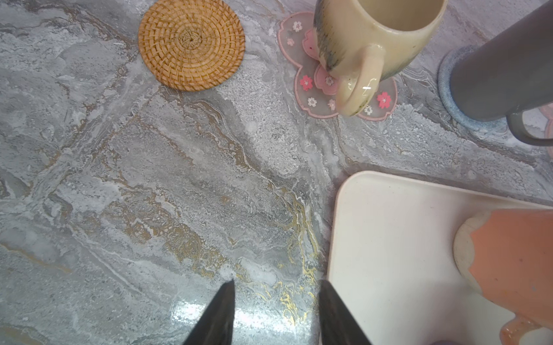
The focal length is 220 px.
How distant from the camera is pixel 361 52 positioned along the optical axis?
0.569ft

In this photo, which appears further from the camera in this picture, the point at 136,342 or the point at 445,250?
the point at 445,250

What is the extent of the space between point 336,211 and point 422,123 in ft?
0.48

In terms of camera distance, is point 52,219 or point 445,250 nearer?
point 52,219

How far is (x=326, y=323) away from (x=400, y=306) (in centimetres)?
19.5

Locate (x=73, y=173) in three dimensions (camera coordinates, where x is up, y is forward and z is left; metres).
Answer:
(0.000, 0.207, 0.191)

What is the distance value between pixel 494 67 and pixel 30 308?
0.47 m

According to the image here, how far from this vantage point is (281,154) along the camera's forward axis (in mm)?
232

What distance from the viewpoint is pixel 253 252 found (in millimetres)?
218

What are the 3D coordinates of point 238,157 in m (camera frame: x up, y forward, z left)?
(0.015, 0.226, 0.039)

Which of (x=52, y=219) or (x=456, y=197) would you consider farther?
(x=456, y=197)

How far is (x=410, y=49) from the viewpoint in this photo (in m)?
0.17

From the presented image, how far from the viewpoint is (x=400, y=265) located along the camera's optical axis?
230mm

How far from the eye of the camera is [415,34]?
0.525 ft

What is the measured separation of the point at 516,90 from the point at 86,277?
43.0 centimetres

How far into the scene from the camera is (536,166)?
0.27 m

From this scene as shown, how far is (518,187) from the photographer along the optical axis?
10.23 inches
